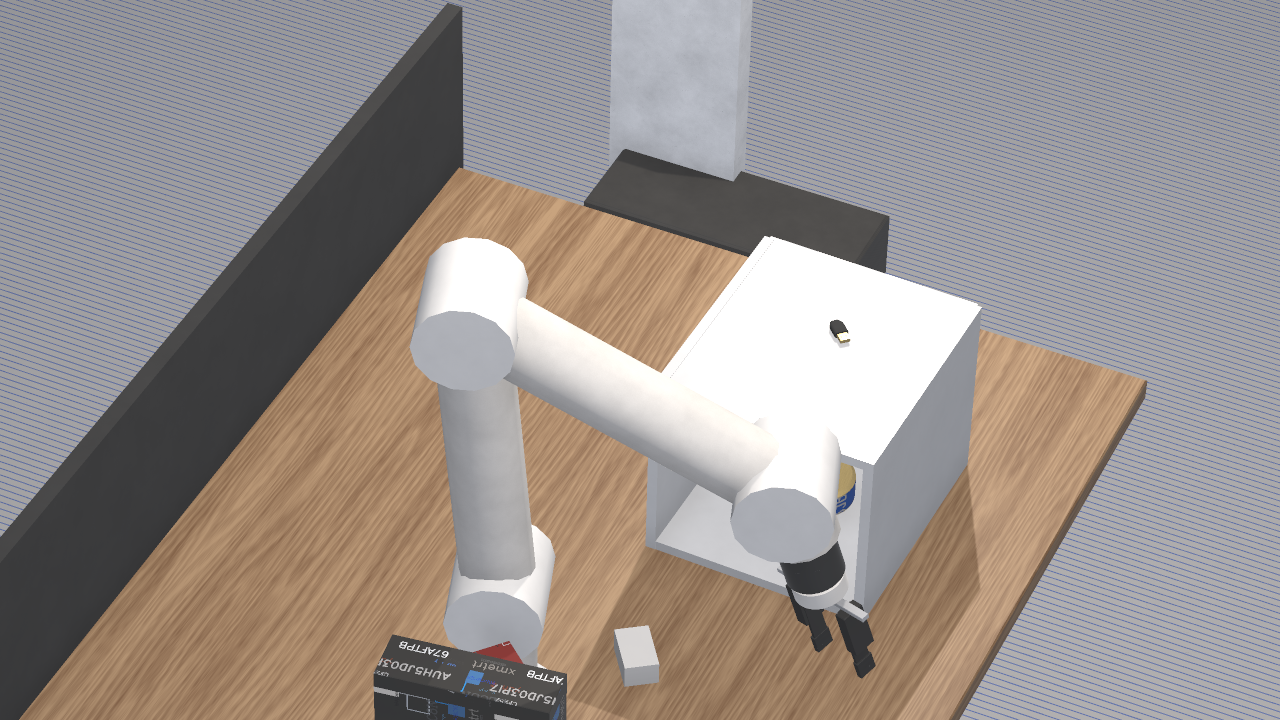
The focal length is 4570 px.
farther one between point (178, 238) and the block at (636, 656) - point (178, 238)
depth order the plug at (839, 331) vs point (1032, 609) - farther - point (1032, 609)
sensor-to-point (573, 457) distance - 5.2 m
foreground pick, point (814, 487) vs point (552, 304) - point (814, 487)
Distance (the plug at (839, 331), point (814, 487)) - 0.5 m
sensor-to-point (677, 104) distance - 6.1 m
